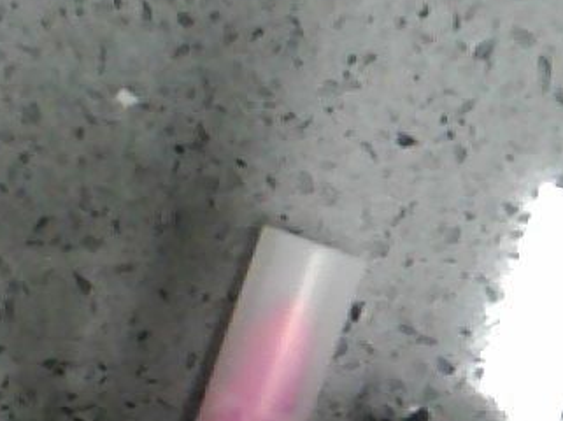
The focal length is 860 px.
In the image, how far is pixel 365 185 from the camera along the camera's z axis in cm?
12.9

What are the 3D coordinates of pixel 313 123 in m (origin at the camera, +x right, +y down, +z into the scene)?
(0.005, -0.013, 0.130)

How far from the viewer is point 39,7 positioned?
0.438ft

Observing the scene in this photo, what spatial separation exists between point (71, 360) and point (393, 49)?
0.067m

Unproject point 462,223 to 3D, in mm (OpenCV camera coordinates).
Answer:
(26, 2, 128)

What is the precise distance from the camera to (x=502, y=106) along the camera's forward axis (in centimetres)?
12.9

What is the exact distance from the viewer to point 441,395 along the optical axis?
0.416 ft

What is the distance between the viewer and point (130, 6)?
0.435ft

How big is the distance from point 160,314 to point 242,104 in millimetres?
34

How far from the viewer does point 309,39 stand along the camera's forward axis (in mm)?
131

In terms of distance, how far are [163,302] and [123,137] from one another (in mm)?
26

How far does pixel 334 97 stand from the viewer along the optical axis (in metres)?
0.130

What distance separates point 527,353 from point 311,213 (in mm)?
36

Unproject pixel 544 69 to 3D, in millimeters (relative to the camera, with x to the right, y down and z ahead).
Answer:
(37, -20, 128)

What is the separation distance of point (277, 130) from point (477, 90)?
0.029 metres

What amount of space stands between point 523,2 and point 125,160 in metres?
0.062

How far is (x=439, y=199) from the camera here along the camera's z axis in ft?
0.421

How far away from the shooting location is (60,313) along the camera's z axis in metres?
0.130
